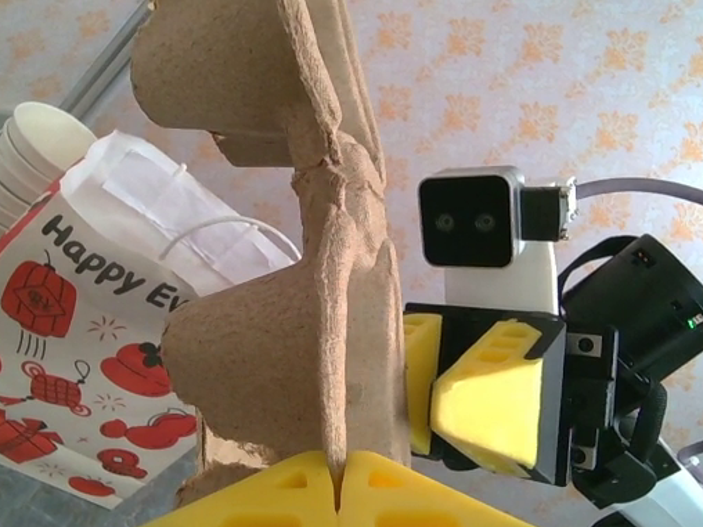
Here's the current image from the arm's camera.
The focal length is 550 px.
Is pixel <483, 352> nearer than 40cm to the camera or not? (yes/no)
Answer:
Yes.
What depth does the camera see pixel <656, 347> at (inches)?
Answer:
About 11.0in.
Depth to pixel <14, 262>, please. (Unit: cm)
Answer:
About 32.1cm.
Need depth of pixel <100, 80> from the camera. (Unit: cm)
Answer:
About 83.2cm.
